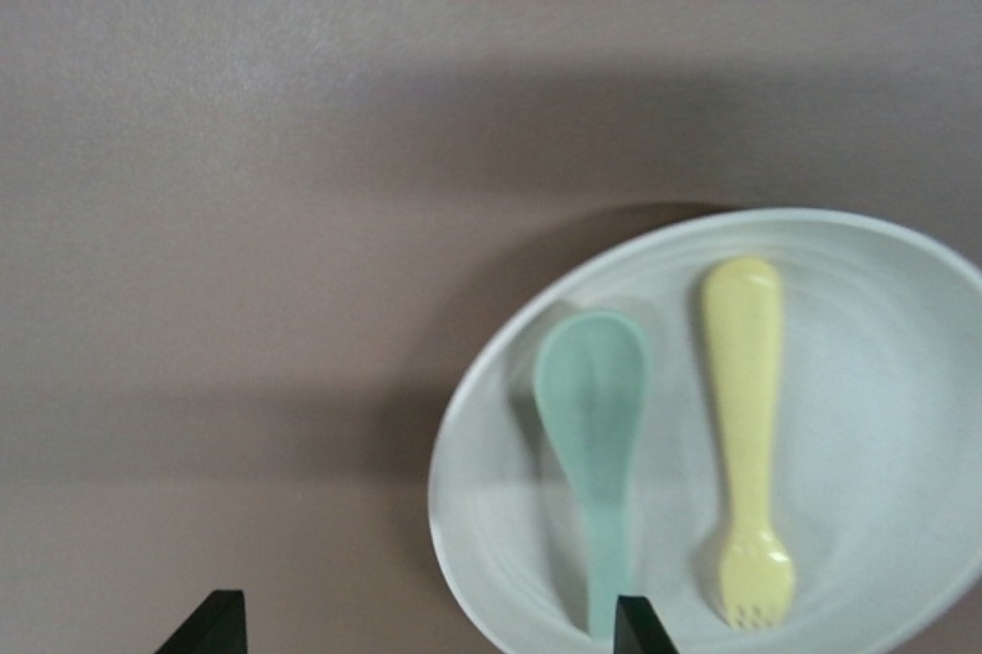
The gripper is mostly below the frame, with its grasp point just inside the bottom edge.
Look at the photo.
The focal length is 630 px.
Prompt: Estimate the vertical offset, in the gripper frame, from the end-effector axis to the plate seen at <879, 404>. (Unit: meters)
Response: The TCP, moving up or down in gripper coordinates to center on the plate seen at <879, 404>, needs to go 0.054 m up.

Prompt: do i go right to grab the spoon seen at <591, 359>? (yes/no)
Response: yes

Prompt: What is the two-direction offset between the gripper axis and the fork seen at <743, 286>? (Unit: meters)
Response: To line the gripper up with the fork seen at <743, 286> in its own frame, it should move 0.096 m to the right and 0.093 m up.

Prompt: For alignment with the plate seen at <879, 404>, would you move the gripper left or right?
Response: Right for the plate seen at <879, 404>.

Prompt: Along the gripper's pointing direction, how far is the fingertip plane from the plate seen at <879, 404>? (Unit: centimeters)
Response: Still 5.9 cm.

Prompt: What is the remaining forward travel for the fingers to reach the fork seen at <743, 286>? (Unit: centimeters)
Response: About 4.0 cm.

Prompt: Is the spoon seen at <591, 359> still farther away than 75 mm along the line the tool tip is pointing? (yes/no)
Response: no

